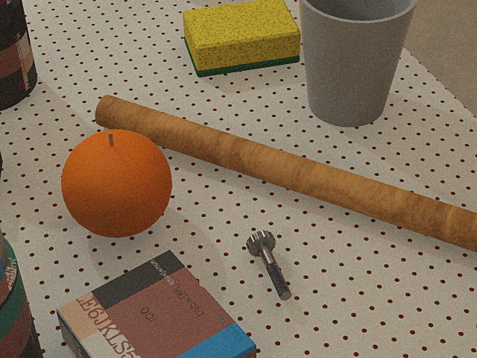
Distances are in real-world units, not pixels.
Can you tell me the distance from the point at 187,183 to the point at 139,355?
172 mm

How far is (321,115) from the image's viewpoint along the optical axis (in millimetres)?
667

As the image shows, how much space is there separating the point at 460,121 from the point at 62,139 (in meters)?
0.31

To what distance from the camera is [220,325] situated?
0.49m

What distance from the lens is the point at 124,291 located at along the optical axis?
1.670ft

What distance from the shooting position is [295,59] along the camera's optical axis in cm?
72.3

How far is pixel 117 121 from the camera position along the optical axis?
64.3 centimetres

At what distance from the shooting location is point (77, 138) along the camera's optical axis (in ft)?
2.15

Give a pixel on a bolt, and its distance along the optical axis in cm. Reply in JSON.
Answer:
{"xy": [264, 250], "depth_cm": 55.4}

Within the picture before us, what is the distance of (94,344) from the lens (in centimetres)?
48.1

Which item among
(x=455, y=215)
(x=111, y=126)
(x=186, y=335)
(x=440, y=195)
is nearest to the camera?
(x=186, y=335)

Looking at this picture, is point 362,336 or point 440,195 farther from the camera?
point 440,195

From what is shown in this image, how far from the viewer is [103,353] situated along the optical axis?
477mm

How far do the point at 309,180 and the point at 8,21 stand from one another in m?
0.25

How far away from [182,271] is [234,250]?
6.1cm

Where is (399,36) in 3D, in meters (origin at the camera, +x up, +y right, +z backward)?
(0.101, 0.115, -0.610)

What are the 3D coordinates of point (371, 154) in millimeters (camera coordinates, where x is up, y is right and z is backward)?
(19, 100, -642)

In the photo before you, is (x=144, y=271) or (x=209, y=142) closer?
(x=144, y=271)
